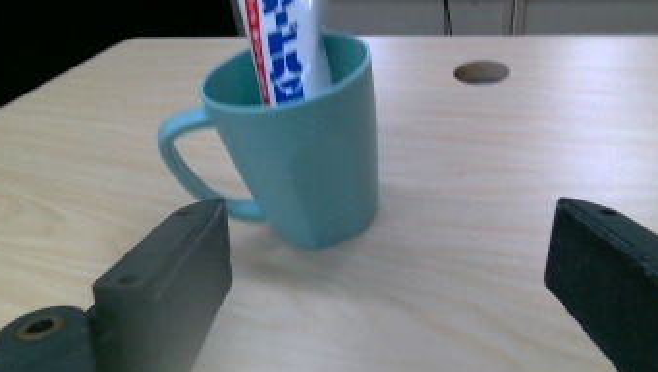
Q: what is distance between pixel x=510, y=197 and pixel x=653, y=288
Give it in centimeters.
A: 20
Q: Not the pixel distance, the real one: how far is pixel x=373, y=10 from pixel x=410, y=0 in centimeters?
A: 14
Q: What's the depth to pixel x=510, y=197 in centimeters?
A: 25
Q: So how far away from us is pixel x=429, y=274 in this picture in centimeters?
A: 22
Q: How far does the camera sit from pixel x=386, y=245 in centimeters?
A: 24
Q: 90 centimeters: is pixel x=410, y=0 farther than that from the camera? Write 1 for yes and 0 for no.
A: 1
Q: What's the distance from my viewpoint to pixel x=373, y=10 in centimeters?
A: 148
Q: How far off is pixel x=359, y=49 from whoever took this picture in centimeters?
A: 22
